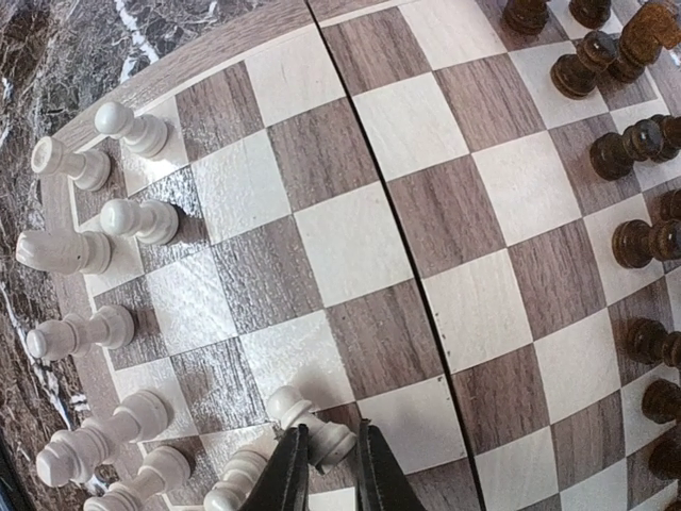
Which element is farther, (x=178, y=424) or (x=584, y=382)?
(x=178, y=424)

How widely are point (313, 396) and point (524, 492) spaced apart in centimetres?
8.3

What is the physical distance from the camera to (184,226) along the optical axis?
11.8 cm

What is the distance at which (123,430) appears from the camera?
9.7 cm

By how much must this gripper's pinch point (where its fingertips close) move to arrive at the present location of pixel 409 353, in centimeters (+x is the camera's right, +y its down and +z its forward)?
(2.3, -2.3, 1.1)

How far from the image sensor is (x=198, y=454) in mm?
115

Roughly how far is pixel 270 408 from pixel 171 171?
8.6 centimetres

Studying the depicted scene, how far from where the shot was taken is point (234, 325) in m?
0.114

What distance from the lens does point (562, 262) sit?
98 mm

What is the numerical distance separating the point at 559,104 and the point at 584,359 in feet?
0.278

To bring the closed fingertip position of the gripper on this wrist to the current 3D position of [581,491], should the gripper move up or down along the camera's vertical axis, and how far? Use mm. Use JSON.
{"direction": "down", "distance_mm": 34}

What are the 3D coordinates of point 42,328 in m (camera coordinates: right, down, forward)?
(-0.085, 0.021, 0.083)

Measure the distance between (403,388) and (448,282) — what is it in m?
0.034

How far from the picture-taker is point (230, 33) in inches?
4.65

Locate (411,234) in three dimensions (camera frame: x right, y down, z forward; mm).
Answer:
(24, -6, 105)

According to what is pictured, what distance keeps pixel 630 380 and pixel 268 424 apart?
4.99 inches

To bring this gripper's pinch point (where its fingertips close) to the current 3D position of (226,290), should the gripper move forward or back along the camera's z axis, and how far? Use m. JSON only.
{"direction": "forward", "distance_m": 0.021}

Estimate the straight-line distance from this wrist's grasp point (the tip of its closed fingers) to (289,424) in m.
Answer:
0.013

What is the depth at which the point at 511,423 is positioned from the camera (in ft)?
0.323

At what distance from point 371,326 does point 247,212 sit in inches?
2.07

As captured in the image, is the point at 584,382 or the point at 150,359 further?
the point at 150,359

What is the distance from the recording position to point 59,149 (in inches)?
3.86

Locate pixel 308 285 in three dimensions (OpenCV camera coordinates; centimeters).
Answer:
(-0.7, 0.9, 11.0)

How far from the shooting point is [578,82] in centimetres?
9.0
